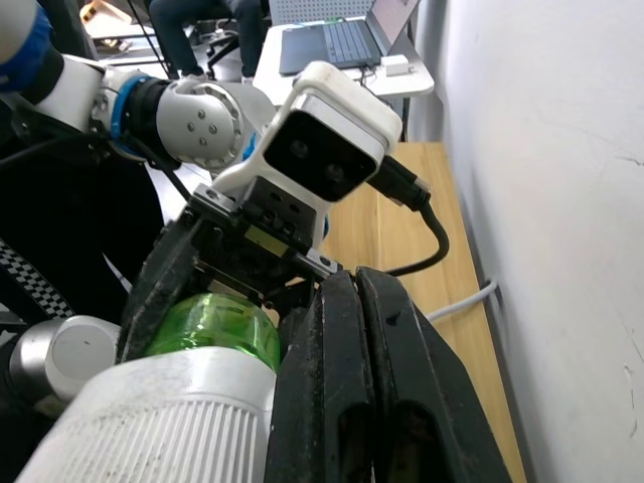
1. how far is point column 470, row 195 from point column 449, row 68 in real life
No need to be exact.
The distance is about 33 centimeters.
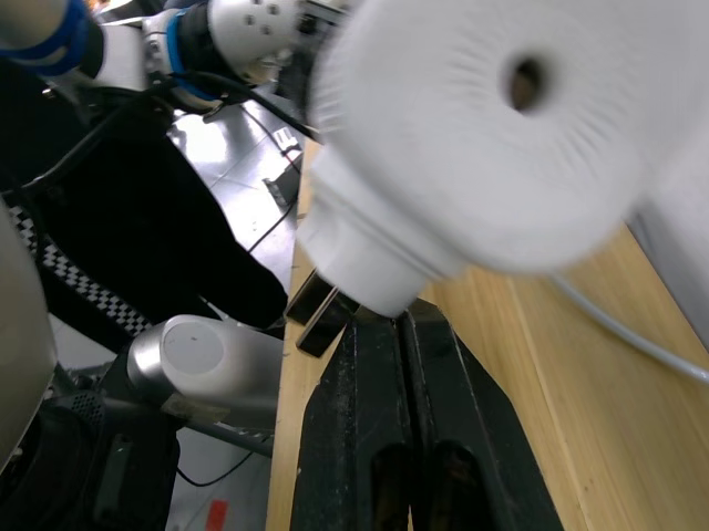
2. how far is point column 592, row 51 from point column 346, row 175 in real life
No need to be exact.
The distance is about 4 centimeters.
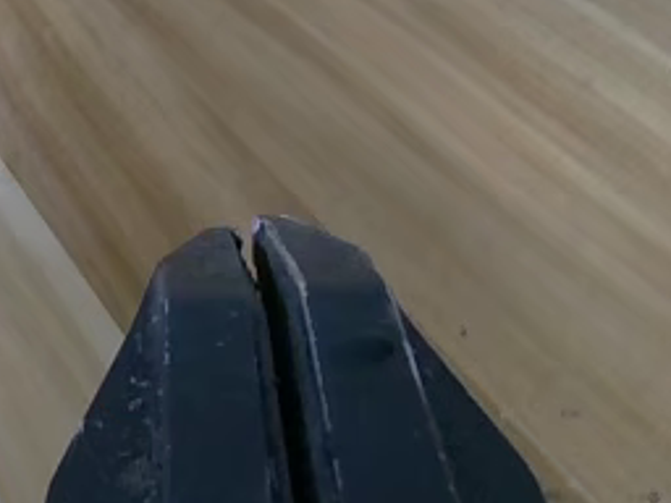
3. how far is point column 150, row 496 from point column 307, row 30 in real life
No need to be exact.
The distance is about 20 centimeters.
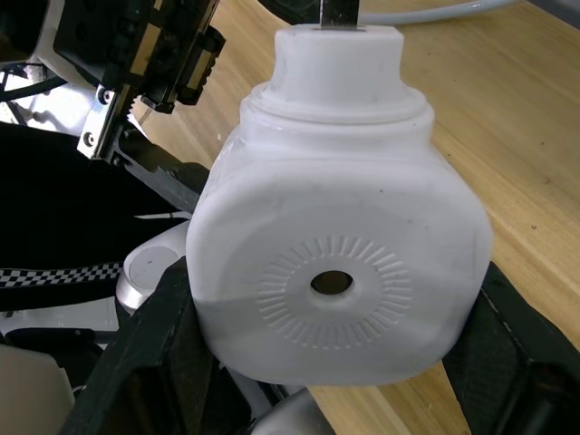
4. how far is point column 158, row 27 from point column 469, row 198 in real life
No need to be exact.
The distance is about 11 centimeters.
